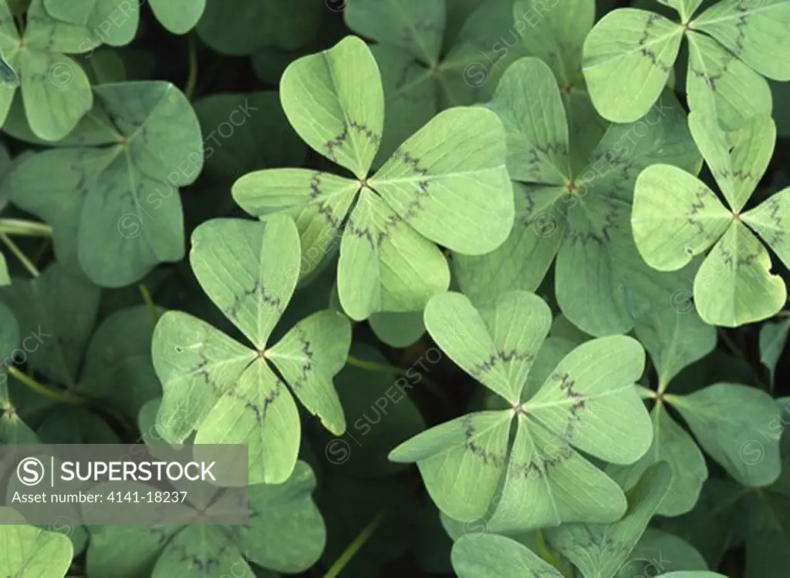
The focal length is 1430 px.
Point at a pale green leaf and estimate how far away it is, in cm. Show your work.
Position in the image: (453, 181)
Edge pixels: (438, 115), (468, 253)
Size in the image = √((468 - 438)² + (253 - 115)²) = 141 px
Actual size ≈ 2.9 cm
Depth = focal length × actual size / size in the image = 1430 × 2.9 / 141 = 29.4 cm
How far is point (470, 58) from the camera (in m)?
0.337
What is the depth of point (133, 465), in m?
0.333
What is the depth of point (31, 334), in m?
0.352
